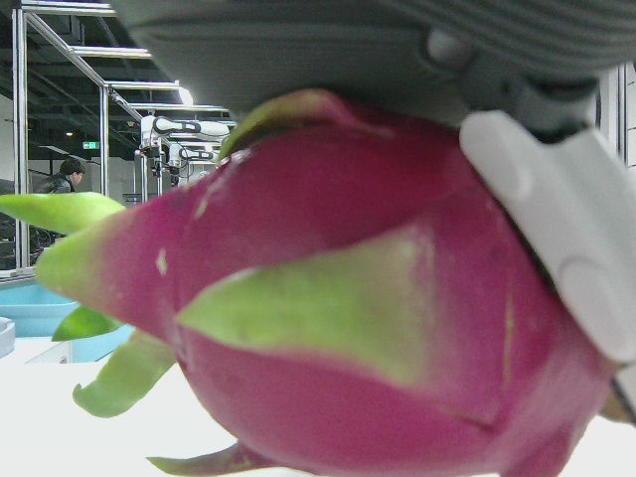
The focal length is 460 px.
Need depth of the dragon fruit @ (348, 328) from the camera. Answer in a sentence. The camera sees the dragon fruit @ (348, 328) at a depth of 77 millimetres.
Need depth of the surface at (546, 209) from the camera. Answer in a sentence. The camera sees the surface at (546, 209) at a depth of 75 millimetres.
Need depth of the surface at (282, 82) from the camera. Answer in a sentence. The camera sees the surface at (282, 82) at a depth of 91 millimetres.
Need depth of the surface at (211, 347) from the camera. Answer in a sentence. The camera sees the surface at (211, 347) at a depth of 85 millimetres.
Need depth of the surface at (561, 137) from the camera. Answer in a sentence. The camera sees the surface at (561, 137) at a depth of 75 millimetres.
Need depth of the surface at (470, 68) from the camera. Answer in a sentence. The camera sees the surface at (470, 68) at a depth of 78 millimetres.
